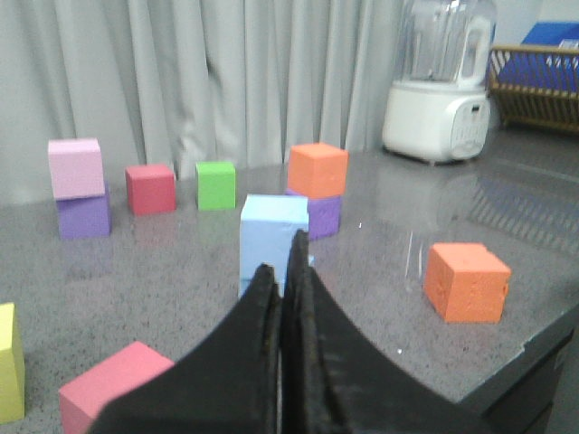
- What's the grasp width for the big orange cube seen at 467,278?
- Somewhere near 0.086 meters.
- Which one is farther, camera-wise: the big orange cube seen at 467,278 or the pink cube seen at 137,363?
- That would be the big orange cube.
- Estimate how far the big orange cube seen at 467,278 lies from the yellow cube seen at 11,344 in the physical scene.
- About 0.396 meters.
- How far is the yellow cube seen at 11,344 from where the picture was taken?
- 0.308 meters.
